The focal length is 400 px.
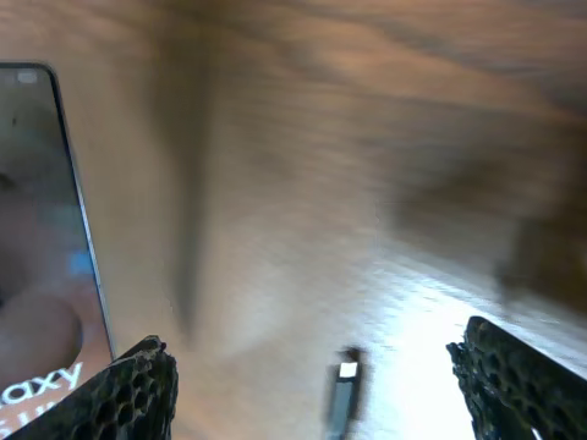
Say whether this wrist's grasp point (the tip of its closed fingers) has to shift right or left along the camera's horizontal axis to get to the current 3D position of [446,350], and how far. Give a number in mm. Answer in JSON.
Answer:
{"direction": "right", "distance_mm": 46}

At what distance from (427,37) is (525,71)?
0.098ft

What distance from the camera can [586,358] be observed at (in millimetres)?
97

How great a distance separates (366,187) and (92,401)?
0.098 meters

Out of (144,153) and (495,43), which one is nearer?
(495,43)

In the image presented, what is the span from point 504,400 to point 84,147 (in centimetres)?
29.8

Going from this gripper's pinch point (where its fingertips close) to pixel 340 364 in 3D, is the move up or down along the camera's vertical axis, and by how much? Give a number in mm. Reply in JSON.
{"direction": "down", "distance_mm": 20}

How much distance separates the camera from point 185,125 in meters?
0.201

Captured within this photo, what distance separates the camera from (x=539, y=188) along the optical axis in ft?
0.329

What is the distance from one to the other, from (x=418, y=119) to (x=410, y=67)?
0.016 meters

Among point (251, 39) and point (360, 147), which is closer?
point (360, 147)

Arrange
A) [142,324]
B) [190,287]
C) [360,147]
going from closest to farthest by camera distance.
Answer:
1. [360,147]
2. [190,287]
3. [142,324]

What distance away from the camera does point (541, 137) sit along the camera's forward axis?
99mm

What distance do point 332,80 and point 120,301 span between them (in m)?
0.215

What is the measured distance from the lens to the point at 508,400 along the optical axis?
65 millimetres

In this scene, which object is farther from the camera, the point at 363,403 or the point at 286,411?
the point at 286,411

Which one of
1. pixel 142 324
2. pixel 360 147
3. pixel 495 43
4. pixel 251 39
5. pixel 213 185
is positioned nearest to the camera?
pixel 495 43

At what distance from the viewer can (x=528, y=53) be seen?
9.8 centimetres

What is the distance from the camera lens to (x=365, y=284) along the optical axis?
13.9cm

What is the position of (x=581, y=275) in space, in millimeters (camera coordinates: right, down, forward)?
(71, 14, 96)

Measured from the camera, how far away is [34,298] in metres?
0.156

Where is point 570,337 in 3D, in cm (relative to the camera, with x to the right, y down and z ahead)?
(7.1, 3.0, 9.9)

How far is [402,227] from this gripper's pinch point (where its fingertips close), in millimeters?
56

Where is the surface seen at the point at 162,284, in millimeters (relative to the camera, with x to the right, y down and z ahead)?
(-76, 37, 232)

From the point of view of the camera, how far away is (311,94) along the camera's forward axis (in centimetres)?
14.6

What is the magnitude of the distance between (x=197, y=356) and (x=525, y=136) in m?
0.186

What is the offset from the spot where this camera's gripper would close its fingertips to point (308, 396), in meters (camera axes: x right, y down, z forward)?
(0.004, 0.038, 0.068)
